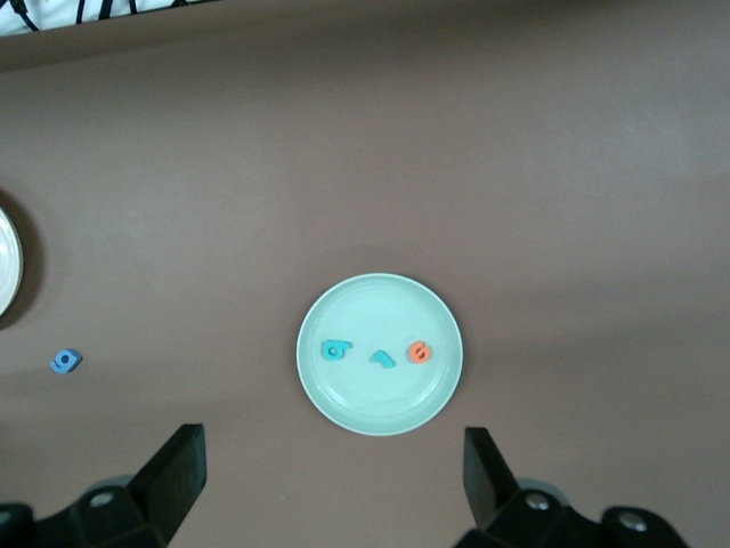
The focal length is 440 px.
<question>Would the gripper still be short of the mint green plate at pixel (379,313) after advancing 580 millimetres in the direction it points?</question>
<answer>nope</answer>
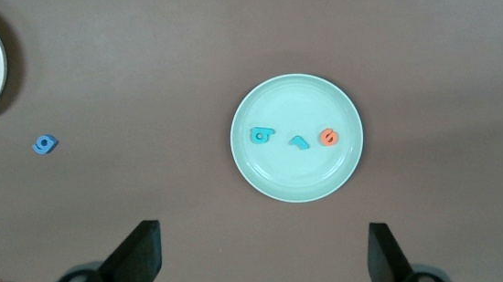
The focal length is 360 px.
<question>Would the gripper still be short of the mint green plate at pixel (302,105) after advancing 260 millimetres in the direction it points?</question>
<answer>yep</answer>
